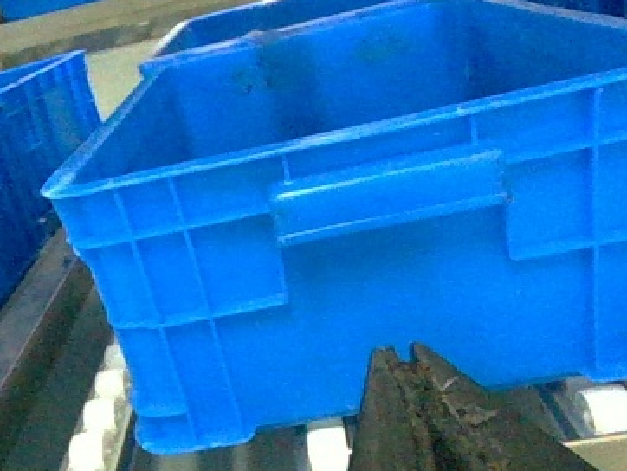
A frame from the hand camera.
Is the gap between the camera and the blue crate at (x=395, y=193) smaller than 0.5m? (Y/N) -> Y
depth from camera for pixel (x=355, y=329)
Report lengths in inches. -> 14.2in
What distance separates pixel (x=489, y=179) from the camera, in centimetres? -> 30.6cm
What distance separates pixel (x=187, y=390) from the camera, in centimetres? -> 36.9cm
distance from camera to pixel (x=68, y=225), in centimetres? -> 31.9cm
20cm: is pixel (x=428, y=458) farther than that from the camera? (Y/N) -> N
